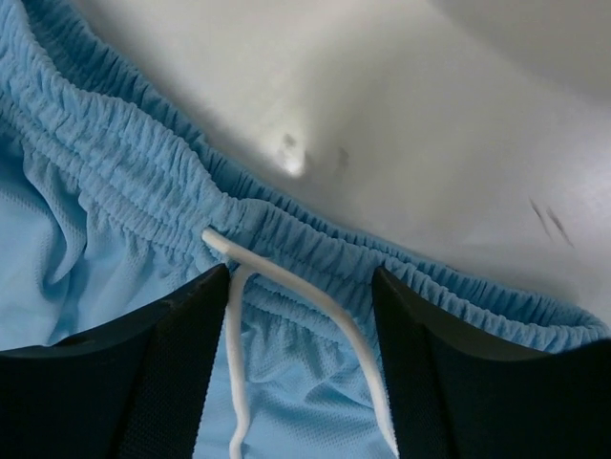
How much lateral travel brings the tool tip in line with the elastic waistband? Report lengths in mm.
Lining my fingers up with the elastic waistband takes a sideways move of 82 mm left.
How much reach is still needed along the approach axis to get level with the elastic waistband? Report lengths in mm.
Only counting the approach direction, the elastic waistband is forward of the fingertip plane by 43 mm.
Is the drawstring at (253, 263) at a distance of less than 30 mm from the tips of the gripper fingers? (yes/no)
yes
